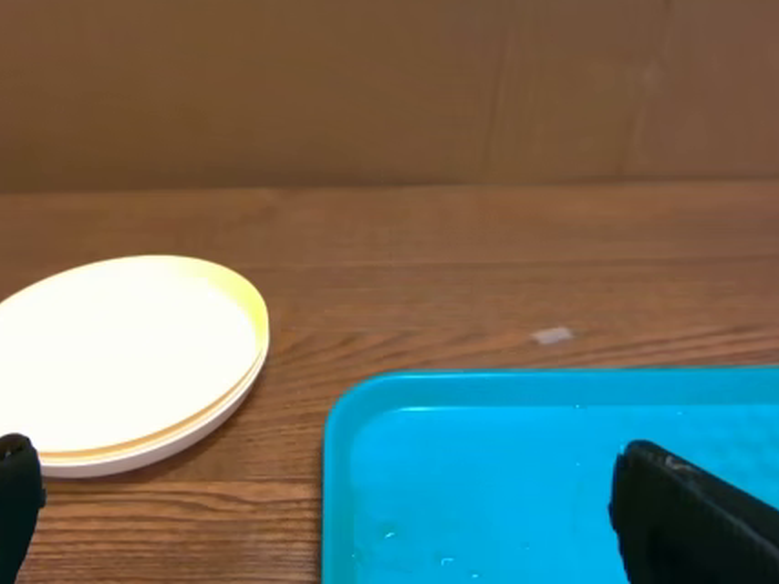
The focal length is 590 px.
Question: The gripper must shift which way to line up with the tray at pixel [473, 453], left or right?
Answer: right

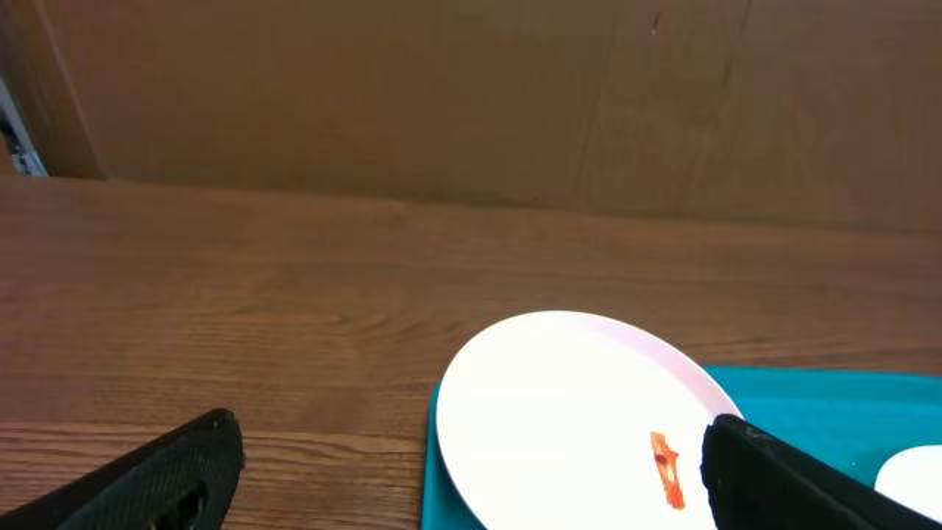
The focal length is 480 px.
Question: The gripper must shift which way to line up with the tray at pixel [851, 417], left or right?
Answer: right

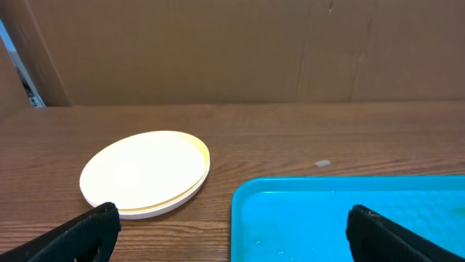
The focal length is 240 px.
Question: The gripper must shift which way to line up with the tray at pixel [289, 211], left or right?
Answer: right

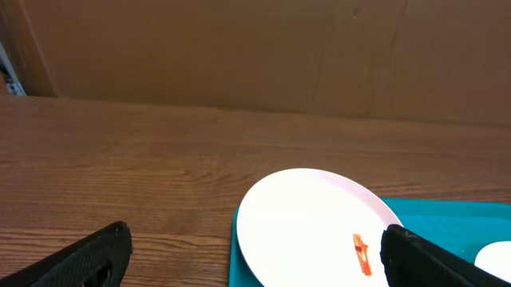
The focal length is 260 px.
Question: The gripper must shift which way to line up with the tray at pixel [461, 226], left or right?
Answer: right

